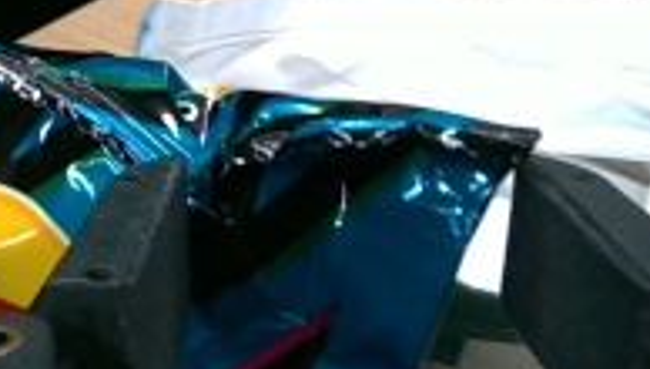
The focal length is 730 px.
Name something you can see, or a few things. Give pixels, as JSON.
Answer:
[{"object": "bag", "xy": [82, 199]}]

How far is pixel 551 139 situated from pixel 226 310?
27.2 centimetres

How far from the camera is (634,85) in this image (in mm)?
332

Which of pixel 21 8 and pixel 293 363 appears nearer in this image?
pixel 293 363

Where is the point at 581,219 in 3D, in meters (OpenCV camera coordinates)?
(0.030, 0.004, 0.087)

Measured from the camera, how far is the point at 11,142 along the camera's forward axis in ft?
0.461

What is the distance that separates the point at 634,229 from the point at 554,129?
0.281 meters

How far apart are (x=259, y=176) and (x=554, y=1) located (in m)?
0.298

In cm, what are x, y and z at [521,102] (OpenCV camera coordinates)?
(9.7, -4.1, 36.6)

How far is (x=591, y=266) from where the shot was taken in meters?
0.083

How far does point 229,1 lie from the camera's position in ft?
1.228

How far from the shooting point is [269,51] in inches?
15.68

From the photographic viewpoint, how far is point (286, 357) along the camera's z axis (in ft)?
0.370

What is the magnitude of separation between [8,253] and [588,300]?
4.11 inches

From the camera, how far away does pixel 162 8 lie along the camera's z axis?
1.096ft

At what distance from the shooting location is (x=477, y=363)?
0.269m
